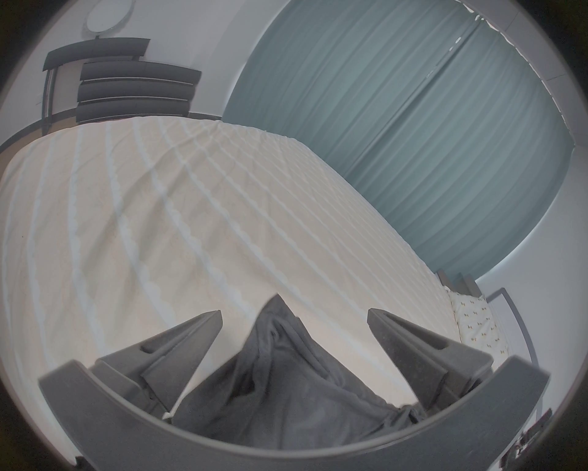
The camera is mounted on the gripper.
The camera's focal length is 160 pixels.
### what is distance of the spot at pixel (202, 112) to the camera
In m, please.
Looks like 1.410 meters.

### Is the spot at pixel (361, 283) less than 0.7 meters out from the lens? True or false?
True.

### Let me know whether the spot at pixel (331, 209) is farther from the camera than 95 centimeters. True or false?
False.

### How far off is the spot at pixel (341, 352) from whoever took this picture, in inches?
It's 8.0 inches away.

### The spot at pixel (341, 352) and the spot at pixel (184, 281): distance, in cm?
Just about 24.1 centimeters.

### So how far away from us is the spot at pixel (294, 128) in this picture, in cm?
Its depth is about 136.3 centimeters.

